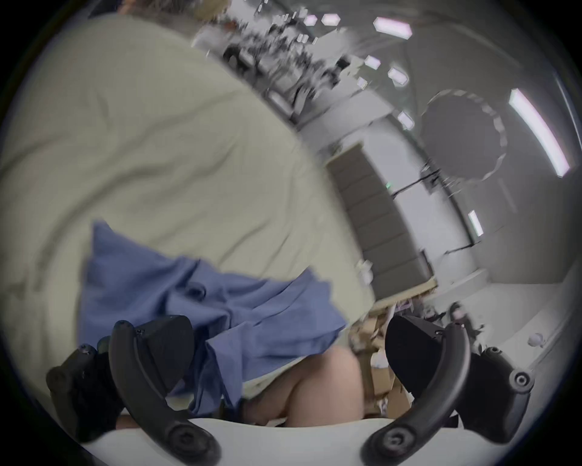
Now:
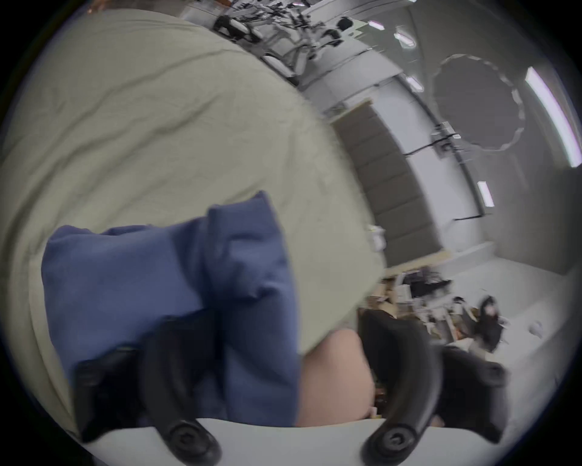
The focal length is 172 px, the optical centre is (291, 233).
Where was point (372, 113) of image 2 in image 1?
[362, 155]
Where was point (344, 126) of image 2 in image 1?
[336, 168]
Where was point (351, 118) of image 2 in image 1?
[343, 161]
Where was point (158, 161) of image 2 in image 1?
[196, 199]
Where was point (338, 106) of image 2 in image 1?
[333, 144]
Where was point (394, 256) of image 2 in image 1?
[381, 290]
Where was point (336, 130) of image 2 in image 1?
[330, 172]
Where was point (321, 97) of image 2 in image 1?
[317, 136]
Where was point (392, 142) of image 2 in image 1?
[380, 183]
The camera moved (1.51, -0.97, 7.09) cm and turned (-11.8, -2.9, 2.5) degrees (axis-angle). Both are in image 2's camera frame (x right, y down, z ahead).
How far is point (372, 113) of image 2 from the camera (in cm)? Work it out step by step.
In image 1: (362, 155)
Lens distortion: too large to triangulate
Depth ≈ 92.0 cm
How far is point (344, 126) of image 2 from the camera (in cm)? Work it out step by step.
In image 1: (336, 168)
Lens distortion: too large to triangulate
Depth ≈ 105.5 cm
